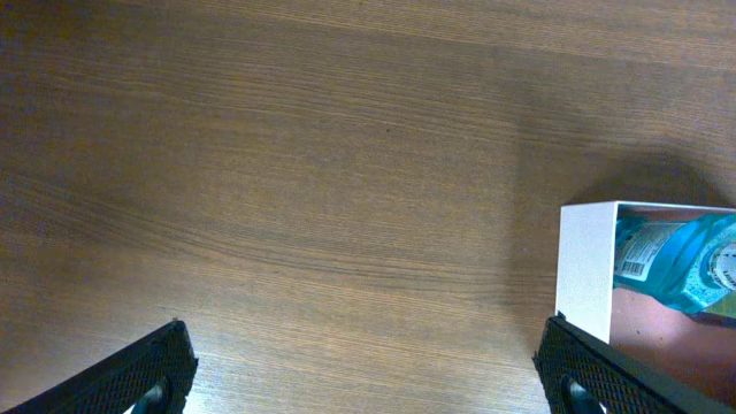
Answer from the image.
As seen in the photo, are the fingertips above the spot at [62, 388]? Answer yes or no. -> Yes
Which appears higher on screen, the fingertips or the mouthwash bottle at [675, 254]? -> The mouthwash bottle at [675, 254]
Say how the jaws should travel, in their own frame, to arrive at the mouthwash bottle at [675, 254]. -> Right by 0.226 m; down by 0.079 m; forward by 0.160 m
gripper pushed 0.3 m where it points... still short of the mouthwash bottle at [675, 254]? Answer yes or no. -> No
